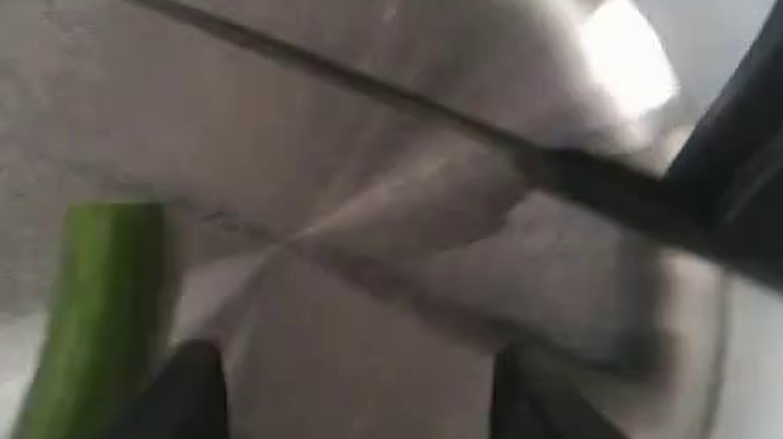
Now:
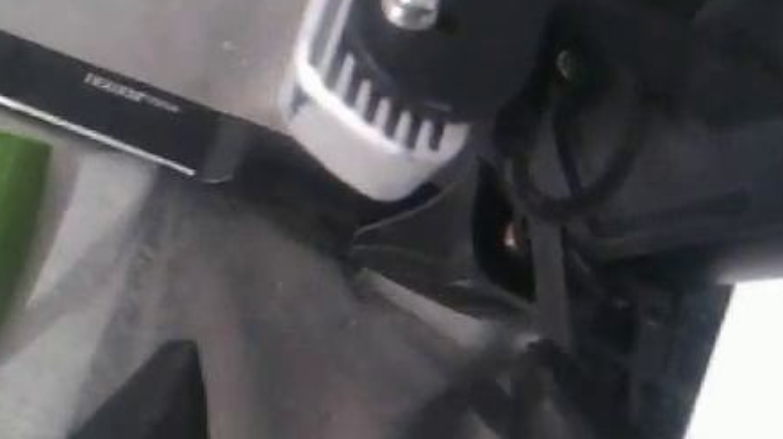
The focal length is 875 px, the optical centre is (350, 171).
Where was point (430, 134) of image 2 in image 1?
moved
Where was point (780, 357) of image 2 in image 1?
out of view
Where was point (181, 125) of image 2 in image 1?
moved
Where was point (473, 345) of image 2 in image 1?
hidden
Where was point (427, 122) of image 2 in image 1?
moved
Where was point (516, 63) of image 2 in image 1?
moved
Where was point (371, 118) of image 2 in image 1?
moved
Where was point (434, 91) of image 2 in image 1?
moved
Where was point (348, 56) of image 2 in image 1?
moved
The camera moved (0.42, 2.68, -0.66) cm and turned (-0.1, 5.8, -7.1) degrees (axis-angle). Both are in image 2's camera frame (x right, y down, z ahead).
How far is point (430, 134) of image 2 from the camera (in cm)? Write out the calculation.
Match in image 1: it moved, so can't triangulate
Depth: about 11.1 cm
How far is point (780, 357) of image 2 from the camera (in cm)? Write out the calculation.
Match in image 1: out of view, so can't triangulate
Depth: about 30.1 cm
